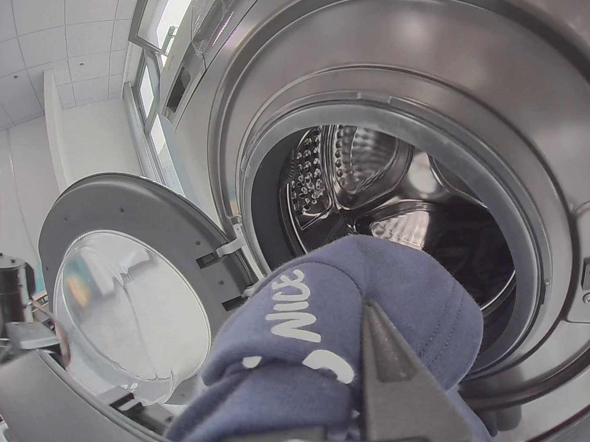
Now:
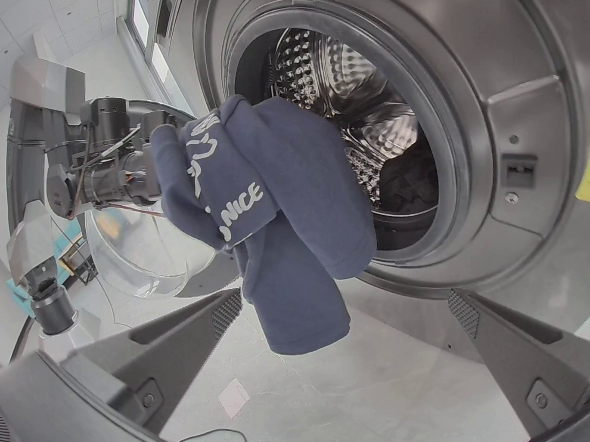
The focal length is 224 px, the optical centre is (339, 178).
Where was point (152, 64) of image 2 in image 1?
[150, 136]
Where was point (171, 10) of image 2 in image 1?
[187, 84]
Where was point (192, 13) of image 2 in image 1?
[214, 90]
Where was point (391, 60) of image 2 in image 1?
[479, 171]
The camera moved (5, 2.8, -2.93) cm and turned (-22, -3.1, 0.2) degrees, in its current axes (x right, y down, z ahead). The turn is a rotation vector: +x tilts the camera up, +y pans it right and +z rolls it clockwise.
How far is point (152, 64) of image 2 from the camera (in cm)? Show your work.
In image 1: (150, 136)
Lens distortion: too large to triangulate
Depth ≈ 230.6 cm
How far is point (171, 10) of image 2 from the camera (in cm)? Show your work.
In image 1: (187, 84)
Lens distortion: too large to triangulate
Depth ≈ 22.7 cm
